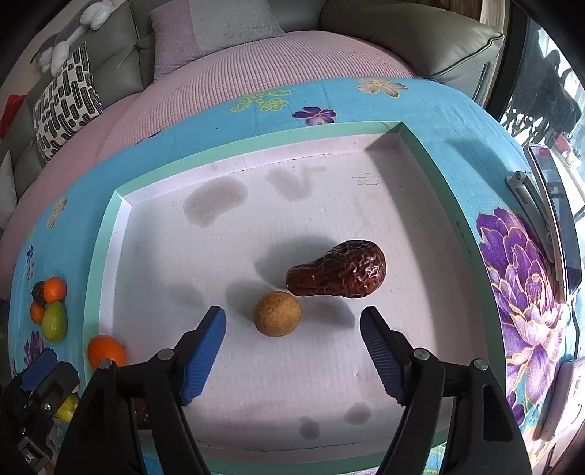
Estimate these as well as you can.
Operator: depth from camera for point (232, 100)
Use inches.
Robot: 10.4 inches
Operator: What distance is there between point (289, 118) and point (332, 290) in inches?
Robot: 7.9 inches
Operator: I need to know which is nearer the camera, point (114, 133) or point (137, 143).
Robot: point (137, 143)
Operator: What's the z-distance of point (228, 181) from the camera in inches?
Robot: 7.5 inches
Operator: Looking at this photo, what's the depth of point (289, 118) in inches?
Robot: 8.7 inches
